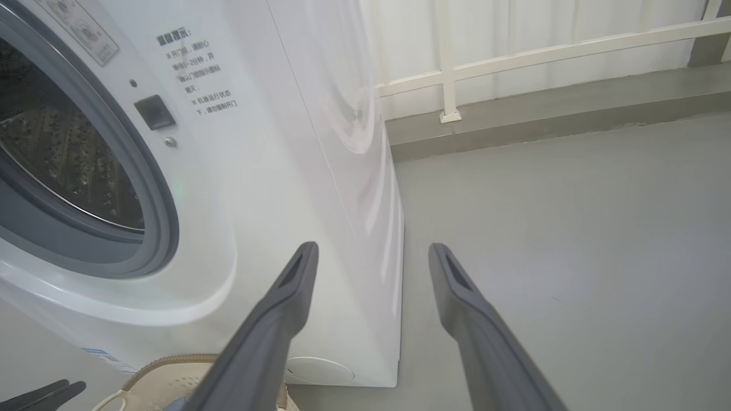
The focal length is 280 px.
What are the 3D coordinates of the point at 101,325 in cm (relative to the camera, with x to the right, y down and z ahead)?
(-43.0, 15.5, 43.8)

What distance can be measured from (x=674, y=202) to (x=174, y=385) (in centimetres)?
107.2

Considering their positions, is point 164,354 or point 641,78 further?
point 641,78

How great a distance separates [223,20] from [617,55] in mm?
1353

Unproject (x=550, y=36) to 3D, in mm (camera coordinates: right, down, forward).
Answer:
(610, -646, 905)

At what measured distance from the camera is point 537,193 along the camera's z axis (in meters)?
0.751

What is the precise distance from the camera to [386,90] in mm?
1079

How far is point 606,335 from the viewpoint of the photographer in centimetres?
42.8

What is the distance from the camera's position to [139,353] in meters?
0.491

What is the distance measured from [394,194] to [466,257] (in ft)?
0.725

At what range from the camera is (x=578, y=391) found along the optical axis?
0.381m

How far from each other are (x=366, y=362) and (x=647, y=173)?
84.1 cm

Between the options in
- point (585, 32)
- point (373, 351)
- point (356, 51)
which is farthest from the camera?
point (585, 32)

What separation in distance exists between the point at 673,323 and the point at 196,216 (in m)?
0.671

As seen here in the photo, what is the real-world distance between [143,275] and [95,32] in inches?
11.46

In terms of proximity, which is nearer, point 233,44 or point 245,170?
point 233,44

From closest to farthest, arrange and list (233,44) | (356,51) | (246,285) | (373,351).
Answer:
(233,44)
(246,285)
(373,351)
(356,51)

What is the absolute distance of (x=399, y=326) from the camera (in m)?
0.533

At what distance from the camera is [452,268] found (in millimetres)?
94

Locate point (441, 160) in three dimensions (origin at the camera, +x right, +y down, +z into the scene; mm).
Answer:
(279, -263, 1053)

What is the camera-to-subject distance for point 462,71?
3.290 feet

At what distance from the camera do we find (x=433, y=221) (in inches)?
30.89

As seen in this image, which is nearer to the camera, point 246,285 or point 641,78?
point 246,285
